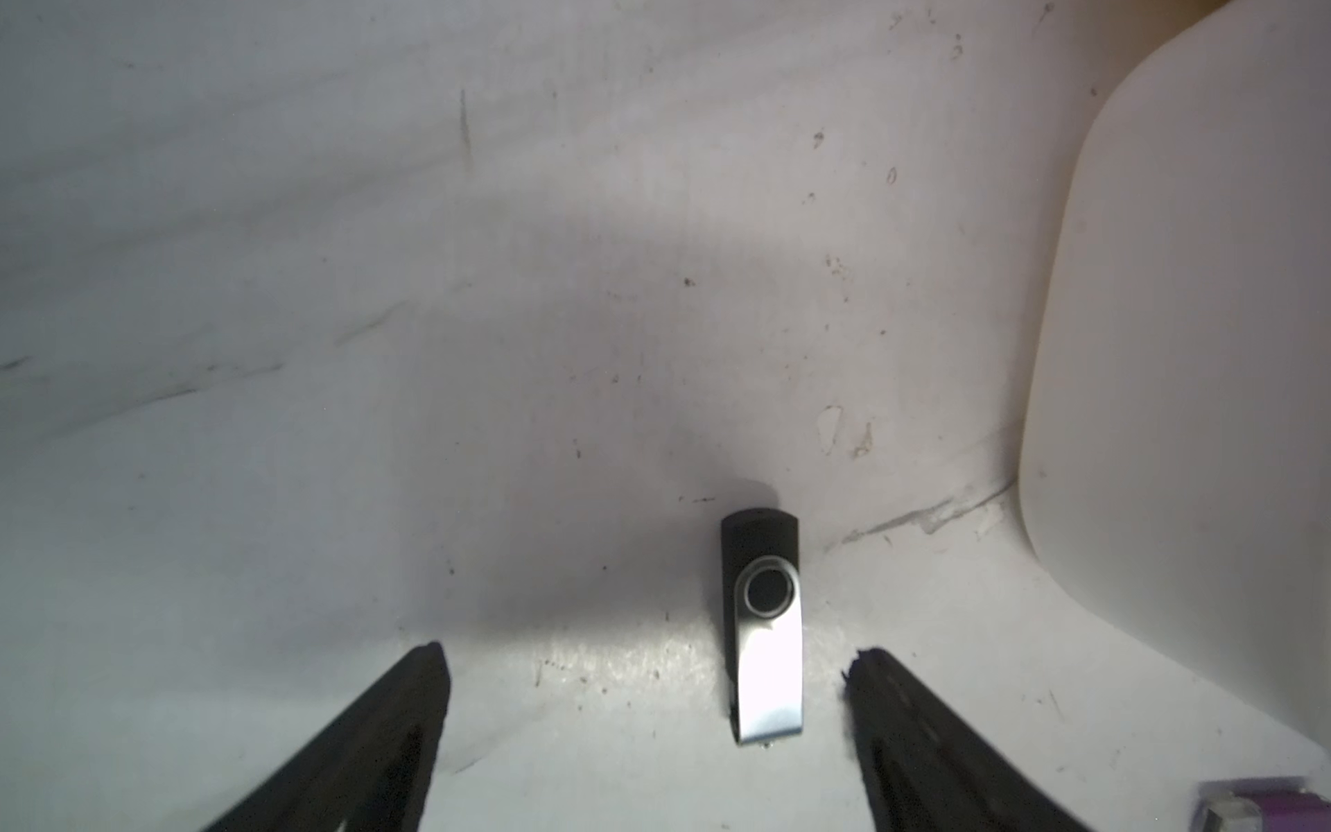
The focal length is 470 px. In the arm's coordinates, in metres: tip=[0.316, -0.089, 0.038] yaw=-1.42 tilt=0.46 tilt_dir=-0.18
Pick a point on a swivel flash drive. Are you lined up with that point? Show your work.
Swivel flash drive: pixel (764, 625)
Going straight down, the gripper lands at: (642, 619)
Error right in the picture ≈ 0.029 m
Error up in the picture ≈ 0.002 m
Picture right, in the arm's axes = (cos(yaw), sin(yaw)) = (cos(-1.42), sin(-1.42)) = (0.150, -0.989)
Picture up, in the arm's axes = (-sin(yaw), cos(yaw)) = (0.989, 0.150)
Move = error right × picture right + error up × picture up = 0.029 × (0.150, -0.989) + 0.002 × (0.989, 0.150) = (0.006, -0.028) m
New position = tip + move = (0.316, -0.089) + (0.006, -0.028) = (0.322, -0.117) m
Length of the move = √(0.006² + (-0.028)²) = 0.029 m
Lined up (within 0.02 m)? 0.029 ≥ 0.02, so no
